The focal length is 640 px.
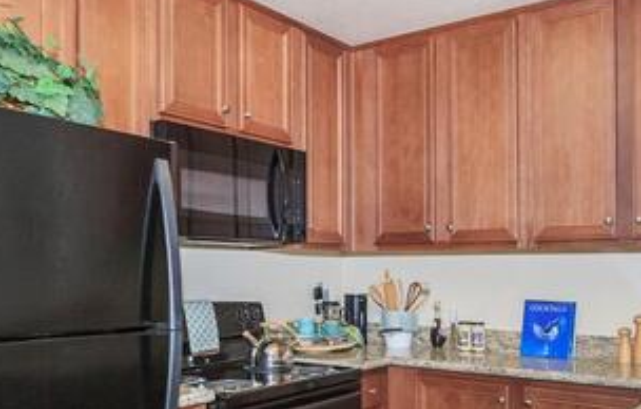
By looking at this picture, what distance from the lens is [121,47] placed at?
2.35m

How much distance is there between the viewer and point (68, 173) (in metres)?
1.44

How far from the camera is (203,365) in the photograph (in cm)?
252

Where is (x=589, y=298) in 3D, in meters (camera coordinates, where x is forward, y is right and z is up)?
(2.78, 1.24, -0.43)

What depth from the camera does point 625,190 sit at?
8.01ft

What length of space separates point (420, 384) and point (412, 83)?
142 centimetres

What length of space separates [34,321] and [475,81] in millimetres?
2149

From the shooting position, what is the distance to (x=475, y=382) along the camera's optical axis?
2.52 metres

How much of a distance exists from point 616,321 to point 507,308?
0.53 m

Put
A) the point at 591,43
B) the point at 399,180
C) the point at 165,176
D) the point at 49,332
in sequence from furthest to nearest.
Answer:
the point at 399,180 > the point at 591,43 > the point at 165,176 > the point at 49,332

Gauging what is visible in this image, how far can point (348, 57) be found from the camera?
3288 mm

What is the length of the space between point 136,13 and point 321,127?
0.99m

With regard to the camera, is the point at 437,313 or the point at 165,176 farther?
the point at 437,313

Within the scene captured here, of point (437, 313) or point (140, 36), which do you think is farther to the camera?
point (437, 313)

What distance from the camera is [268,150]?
275 cm

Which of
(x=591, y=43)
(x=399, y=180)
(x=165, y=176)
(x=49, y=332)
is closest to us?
(x=49, y=332)

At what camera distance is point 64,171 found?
144 cm

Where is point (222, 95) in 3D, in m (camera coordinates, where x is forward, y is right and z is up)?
(2.65, -0.37, 0.41)

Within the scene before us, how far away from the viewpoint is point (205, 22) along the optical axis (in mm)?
2633

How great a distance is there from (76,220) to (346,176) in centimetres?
186

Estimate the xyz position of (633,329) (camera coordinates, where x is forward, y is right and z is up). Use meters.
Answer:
(2.63, 1.39, -0.55)

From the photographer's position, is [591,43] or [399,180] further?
[399,180]

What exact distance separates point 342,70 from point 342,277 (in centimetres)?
111
